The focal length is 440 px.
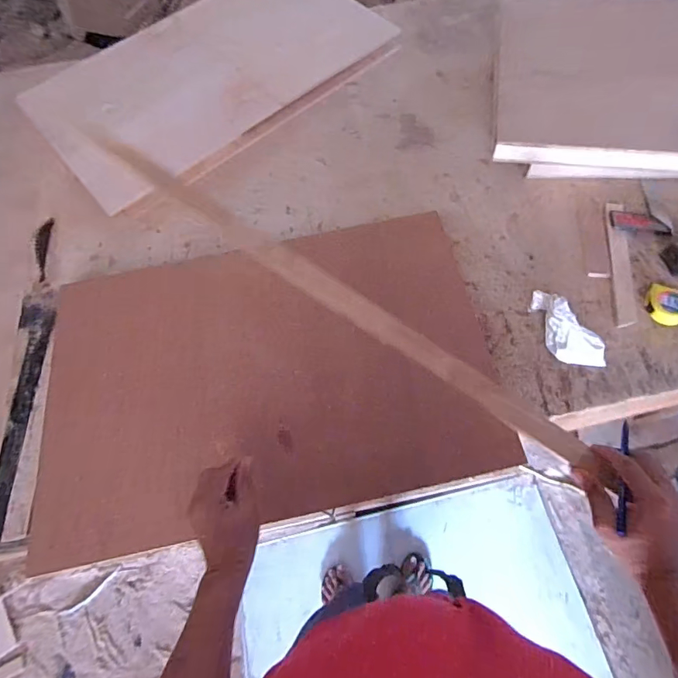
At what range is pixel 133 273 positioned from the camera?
80.4 cm

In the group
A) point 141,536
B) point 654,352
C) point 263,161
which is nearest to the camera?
point 141,536

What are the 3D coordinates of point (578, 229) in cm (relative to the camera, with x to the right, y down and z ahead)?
(47.4, -21.7, 83.1)

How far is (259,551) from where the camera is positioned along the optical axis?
1.376m

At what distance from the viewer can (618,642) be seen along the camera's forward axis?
3.791ft

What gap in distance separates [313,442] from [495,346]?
0.360 m

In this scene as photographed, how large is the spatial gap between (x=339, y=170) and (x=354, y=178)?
44mm

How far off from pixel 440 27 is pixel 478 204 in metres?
0.602

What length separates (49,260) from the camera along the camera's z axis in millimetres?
902

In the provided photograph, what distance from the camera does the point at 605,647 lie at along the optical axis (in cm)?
117.1

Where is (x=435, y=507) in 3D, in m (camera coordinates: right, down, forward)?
(0.300, 0.518, 1.369)

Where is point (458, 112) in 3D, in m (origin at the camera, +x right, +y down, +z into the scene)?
(0.279, -0.529, 0.978)

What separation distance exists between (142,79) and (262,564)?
139.8cm

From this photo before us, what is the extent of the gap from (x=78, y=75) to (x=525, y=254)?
1142mm

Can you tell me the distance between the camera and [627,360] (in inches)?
28.89

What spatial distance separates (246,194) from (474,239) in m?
0.497

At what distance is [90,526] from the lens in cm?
67.7

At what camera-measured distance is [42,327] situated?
845 millimetres

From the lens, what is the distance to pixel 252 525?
1.838ft

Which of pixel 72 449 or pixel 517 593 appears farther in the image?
pixel 517 593

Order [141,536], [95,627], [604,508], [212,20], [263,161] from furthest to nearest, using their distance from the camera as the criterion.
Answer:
[95,627]
[212,20]
[263,161]
[141,536]
[604,508]

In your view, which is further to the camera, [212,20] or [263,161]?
[212,20]

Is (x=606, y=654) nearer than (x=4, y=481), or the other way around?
(x=4, y=481)
